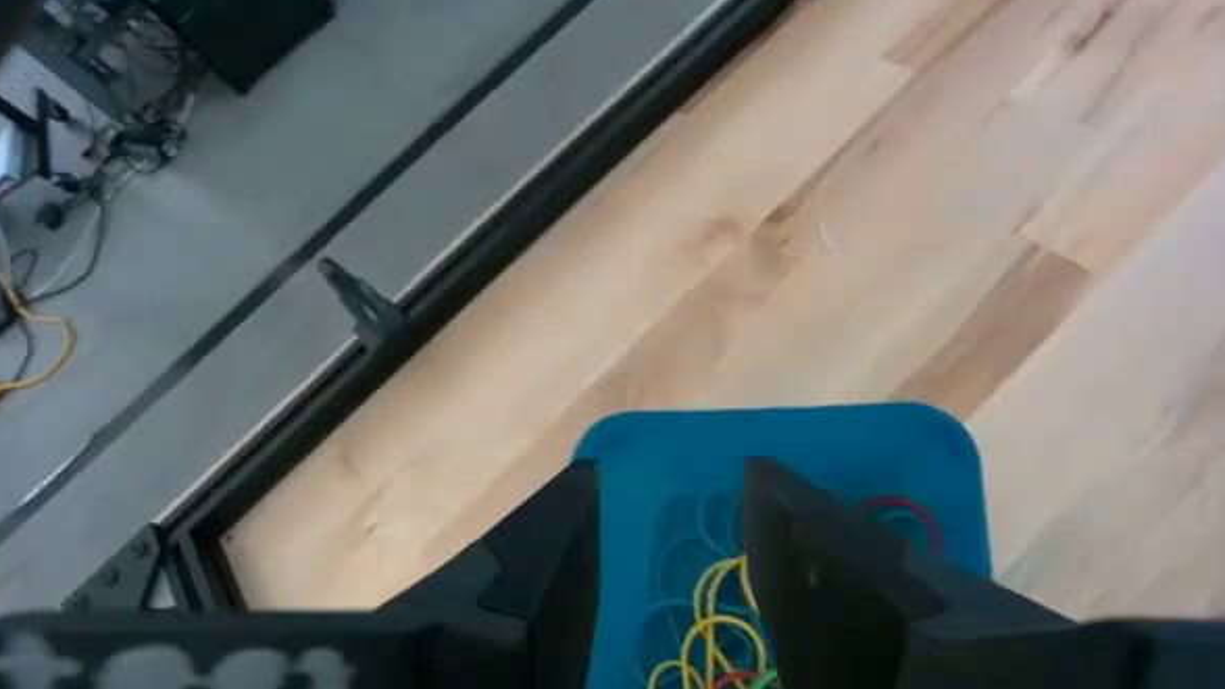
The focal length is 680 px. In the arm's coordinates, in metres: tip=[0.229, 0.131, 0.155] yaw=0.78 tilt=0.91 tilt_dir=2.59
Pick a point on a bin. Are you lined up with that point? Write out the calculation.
Bin: at (923, 458)
Going straight down, the gripper lands at: (775, 639)
Error right in the image ≈ 0.059 m
Error up in the image ≈ 0.048 m
Image right, in the arm's axes = (cos(yaw), sin(yaw)) = (cos(0.78), sin(0.78)) = (0.711, 0.703)
Image up, in the arm's axes = (-sin(yaw), cos(yaw)) = (-0.703, 0.711)
Move = error right × image right + error up × image up = 0.059 × (0.711, 0.703) + 0.048 × (-0.703, 0.711) = (0.008, 0.076) m
Goal = tip + move = (0.229, 0.131) + (0.008, 0.076) = (0.237, 0.207) m
Distance to move = √(0.008² + 0.076²) = 0.076 m
Lined up (within 0.02 m)? 0.076 ≥ 0.02, so no
